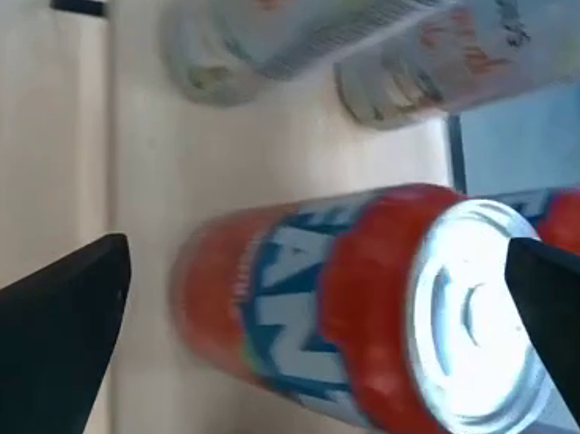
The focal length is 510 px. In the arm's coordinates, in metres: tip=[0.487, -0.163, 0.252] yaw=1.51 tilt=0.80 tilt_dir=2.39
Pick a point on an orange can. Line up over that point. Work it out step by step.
Orange can: at (319, 302)
Spot straight below the gripper: (295, 256)
Gap right in the image: about 0.003 m
Gap up in the image: about -0.010 m
Image right, in the arm's axes = (cos(yaw), sin(yaw)) = (cos(1.51), sin(1.51)) = (0.061, 0.998)
Image up, in the arm's axes = (-sin(yaw), cos(yaw)) = (-0.998, 0.061)
Move = gap right * image right + gap up * image up = 0.003 * (0.061, 0.998) + (-0.010) * (-0.998, 0.061) = (0.010, 0.002) m
Target = tip + move = (0.487, -0.163) + (0.010, 0.002) = (0.497, -0.161) m
Distance to move = sqrt(0.010^2 + 0.002^2) = 0.010 m
Lined up already (within 0.02 m)? 0.010 < 0.02, so yes
